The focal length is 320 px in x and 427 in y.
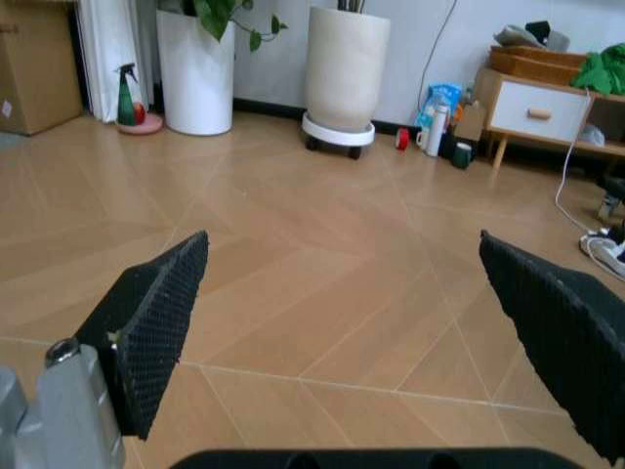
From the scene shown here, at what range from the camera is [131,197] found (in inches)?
42.62

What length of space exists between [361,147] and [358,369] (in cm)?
113.6

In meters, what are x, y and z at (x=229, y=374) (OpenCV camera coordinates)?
(-0.160, 0.206, 0.635)

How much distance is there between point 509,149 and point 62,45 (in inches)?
101.07

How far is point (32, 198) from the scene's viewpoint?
99.7cm

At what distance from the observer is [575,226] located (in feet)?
4.514

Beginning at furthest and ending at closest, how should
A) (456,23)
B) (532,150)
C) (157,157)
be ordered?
1. (532,150)
2. (456,23)
3. (157,157)

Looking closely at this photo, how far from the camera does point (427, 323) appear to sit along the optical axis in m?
0.819

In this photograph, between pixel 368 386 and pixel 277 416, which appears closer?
pixel 277 416

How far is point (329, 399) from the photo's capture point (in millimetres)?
627

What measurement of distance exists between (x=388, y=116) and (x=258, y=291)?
61.17 inches

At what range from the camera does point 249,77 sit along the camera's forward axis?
2.014 metres

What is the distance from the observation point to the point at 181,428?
54.6 centimetres

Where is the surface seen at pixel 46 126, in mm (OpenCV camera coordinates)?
(-1183, -375, 1412)

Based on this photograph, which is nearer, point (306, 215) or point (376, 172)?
point (306, 215)

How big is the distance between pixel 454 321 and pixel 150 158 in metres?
1.245

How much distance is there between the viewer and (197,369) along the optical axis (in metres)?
0.633

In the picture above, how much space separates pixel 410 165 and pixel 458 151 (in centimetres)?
28.7

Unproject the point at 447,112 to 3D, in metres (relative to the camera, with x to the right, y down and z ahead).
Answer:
(0.782, -0.530, 1.791)

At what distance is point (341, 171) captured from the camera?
1503 millimetres

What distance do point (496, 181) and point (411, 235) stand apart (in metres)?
0.857

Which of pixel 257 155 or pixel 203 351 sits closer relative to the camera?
pixel 203 351

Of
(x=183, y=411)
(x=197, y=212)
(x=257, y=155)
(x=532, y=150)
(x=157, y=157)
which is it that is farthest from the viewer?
(x=532, y=150)
